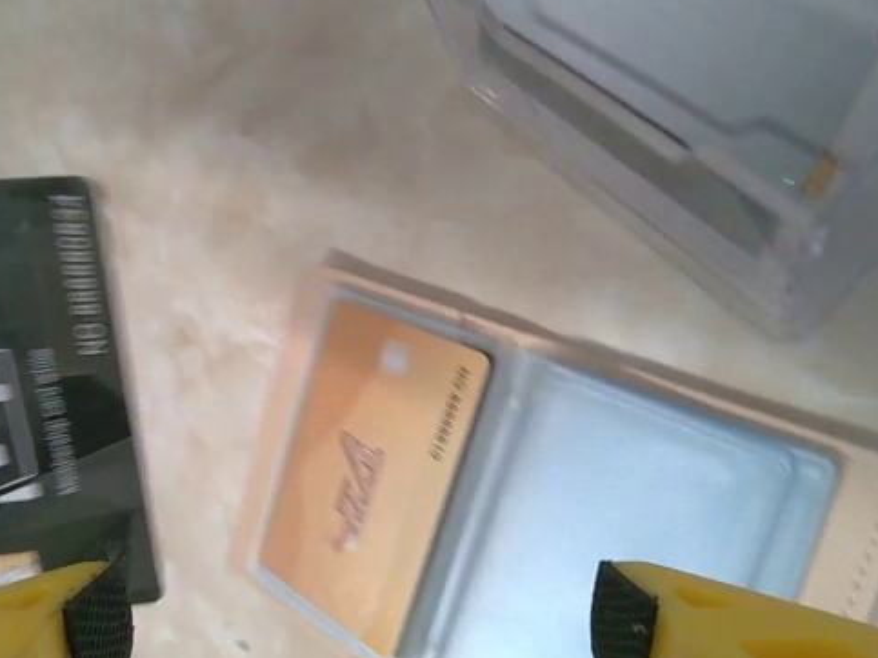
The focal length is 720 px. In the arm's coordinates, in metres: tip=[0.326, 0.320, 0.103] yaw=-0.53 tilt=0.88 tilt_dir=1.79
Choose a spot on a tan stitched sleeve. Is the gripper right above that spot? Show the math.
Tan stitched sleeve: pixel (877, 520)
Going straight down, the gripper lands at: (602, 530)
Gap right in the picture: about 0.049 m
Gap up in the picture: about 0.005 m
Picture right, in the arm's axes = (cos(yaw), sin(yaw)) = (cos(-0.53), sin(-0.53)) = (0.863, -0.506)
Picture up, in the arm's axes = (-sin(yaw), cos(yaw)) = (0.506, 0.863)
Move = gap right * picture right + gap up * picture up = 0.049 * (0.863, -0.506) + 0.005 * (0.506, 0.863) = (0.045, -0.020) m
Goal = tip + move = (0.326, 0.320) + (0.045, -0.020) = (0.371, 0.300) m
Length of the move = sqrt(0.045^2 + (-0.020)^2) = 0.049 m
Lined up (within 0.02 m)? 0.049 >= 0.02, so no
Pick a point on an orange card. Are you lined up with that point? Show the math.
Orange card: pixel (369, 468)
Going straight down, the gripper lands at: (602, 530)
Gap right in the picture: about -0.065 m
Gap up in the picture: about 0.012 m
Picture right, in the arm's axes = (cos(yaw), sin(yaw)) = (cos(-0.53), sin(-0.53)) = (0.863, -0.506)
Picture up, in the arm's axes = (-sin(yaw), cos(yaw)) = (0.506, 0.863)
Move = gap right * picture right + gap up * picture up = -0.065 * (0.863, -0.506) + 0.012 * (0.506, 0.863) = (-0.050, 0.043) m
Goal = tip + move = (0.326, 0.320) + (-0.050, 0.043) = (0.276, 0.363) m
Length of the move = sqrt((-0.050)^2 + 0.043^2) = 0.066 m
Lined up (within 0.02 m)? 0.066 >= 0.02, so no
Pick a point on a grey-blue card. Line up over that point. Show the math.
Grey-blue card: pixel (649, 511)
Going straight down, the gripper lands at: (602, 530)
Gap right in the picture: about 0.010 m
Gap up in the picture: about 0.005 m
Picture right, in the arm's axes = (cos(yaw), sin(yaw)) = (cos(-0.53), sin(-0.53)) = (0.863, -0.506)
Picture up, in the arm's axes = (-sin(yaw), cos(yaw)) = (0.506, 0.863)
Move = gap right * picture right + gap up * picture up = 0.010 * (0.863, -0.506) + 0.005 * (0.506, 0.863) = (0.011, -0.001) m
Goal = tip + move = (0.326, 0.320) + (0.011, -0.001) = (0.337, 0.319) m
Length of the move = sqrt(0.011^2 + (-0.001)^2) = 0.011 m
Lined up already (within 0.02 m)? 0.011 < 0.02, so yes
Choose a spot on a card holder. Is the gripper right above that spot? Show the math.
Card holder: pixel (649, 84)
Going straight down, the gripper lands at: (602, 530)
Gap right in the picture: about 0.023 m
Gap up in the picture: about 0.088 m
Picture right, in the arm's axes = (cos(yaw), sin(yaw)) = (cos(-0.53), sin(-0.53)) = (0.863, -0.506)
Picture up, in the arm's axes = (-sin(yaw), cos(yaw)) = (0.506, 0.863)
Move = gap right * picture right + gap up * picture up = 0.023 * (0.863, -0.506) + 0.088 * (0.506, 0.863) = (0.064, 0.064) m
Goal = tip + move = (0.326, 0.320) + (0.064, 0.064) = (0.390, 0.384) m
Length of the move = sqrt(0.064^2 + 0.064^2) = 0.091 m
Lined up (within 0.02 m)? 0.091 >= 0.02, so no
